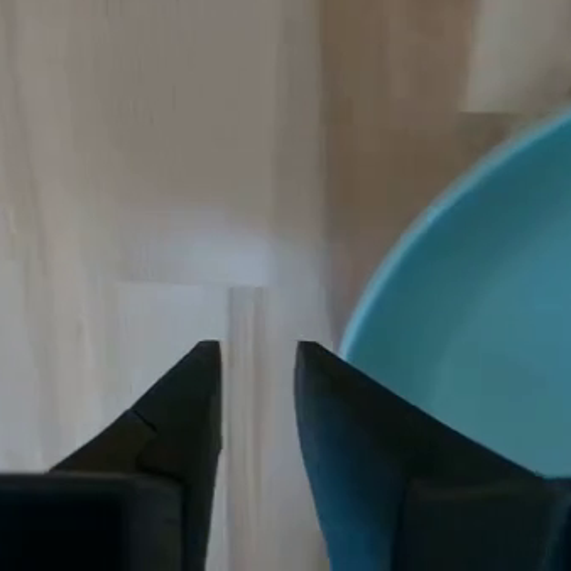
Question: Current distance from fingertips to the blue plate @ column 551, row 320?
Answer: The distance separating the blue plate @ column 551, row 320 from the fingertips is 3.4 in.

